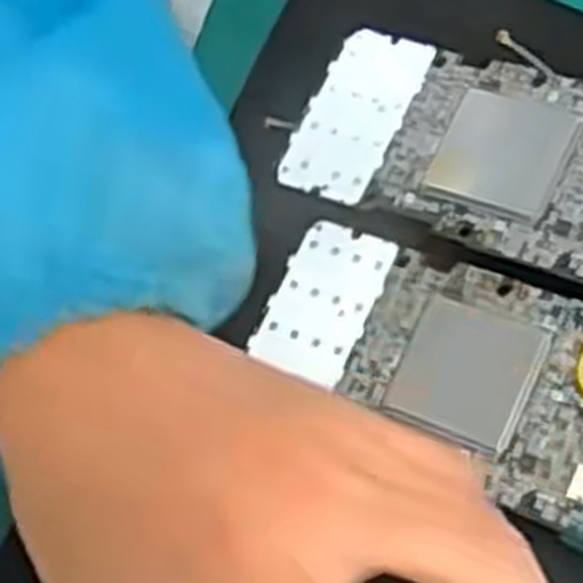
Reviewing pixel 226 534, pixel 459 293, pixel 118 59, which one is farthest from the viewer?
pixel 459 293

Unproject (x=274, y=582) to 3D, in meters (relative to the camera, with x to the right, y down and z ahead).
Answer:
(-0.003, 0.061, 0.237)

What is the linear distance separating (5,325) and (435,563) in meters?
0.114

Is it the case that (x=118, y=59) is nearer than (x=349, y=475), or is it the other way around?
(x=349, y=475)

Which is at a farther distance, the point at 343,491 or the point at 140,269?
the point at 140,269

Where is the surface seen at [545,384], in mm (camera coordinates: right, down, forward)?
(77, 28, 343)

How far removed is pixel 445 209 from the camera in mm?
368

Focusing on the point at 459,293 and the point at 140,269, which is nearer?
the point at 140,269

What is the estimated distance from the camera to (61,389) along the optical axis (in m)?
0.263

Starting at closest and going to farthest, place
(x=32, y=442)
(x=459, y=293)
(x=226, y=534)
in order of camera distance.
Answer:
1. (x=226, y=534)
2. (x=32, y=442)
3. (x=459, y=293)

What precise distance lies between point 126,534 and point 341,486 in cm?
4.9

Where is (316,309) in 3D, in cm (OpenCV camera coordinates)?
(0.8, 0.6, 37.9)

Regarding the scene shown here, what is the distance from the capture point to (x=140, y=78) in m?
0.302

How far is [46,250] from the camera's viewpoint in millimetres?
271

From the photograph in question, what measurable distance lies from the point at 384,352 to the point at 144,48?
123mm

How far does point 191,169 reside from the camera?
29.8cm

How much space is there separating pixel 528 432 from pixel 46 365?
0.149m

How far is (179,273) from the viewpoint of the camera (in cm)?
29.6

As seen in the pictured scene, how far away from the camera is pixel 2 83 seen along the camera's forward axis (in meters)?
0.286

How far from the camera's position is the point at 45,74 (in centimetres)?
29.1

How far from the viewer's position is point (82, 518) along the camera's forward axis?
0.856 feet

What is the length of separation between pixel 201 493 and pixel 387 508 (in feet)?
0.133

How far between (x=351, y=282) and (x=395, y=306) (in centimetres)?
1.9
